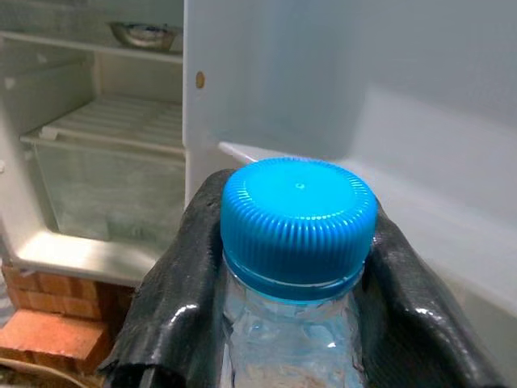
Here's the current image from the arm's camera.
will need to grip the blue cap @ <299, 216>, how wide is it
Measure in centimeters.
3.0 centimeters
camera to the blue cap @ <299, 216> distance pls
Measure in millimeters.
58 millimeters
